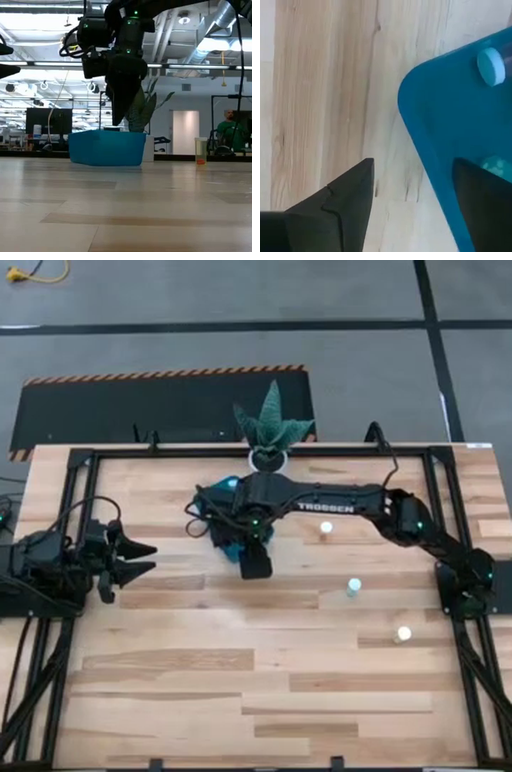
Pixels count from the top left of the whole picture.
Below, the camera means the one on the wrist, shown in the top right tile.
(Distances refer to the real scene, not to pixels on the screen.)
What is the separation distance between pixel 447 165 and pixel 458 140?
2.3cm

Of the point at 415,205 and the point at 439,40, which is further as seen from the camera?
the point at 415,205

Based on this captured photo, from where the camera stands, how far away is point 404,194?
196 mm

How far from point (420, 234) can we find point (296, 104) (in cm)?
15.5

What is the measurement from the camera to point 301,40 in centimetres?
17.4

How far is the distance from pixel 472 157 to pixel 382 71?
0.333 feet

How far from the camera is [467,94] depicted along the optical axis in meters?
0.177

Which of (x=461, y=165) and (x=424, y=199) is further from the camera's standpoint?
(x=424, y=199)

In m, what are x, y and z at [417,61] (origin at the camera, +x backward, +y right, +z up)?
(-0.175, 0.024, 0.050)

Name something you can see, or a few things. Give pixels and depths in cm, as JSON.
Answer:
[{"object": "blue cap", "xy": [492, 67], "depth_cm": 15.1}]

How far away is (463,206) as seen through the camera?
0.302ft

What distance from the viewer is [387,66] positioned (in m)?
0.177

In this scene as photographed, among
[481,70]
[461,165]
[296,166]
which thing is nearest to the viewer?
[461,165]

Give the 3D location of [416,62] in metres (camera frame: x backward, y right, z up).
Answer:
(-0.175, 0.024, 0.049)

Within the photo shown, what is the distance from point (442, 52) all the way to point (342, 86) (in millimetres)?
82

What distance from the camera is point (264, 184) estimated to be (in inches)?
7.80

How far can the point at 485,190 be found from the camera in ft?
0.245

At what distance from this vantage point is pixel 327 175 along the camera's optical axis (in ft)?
0.639
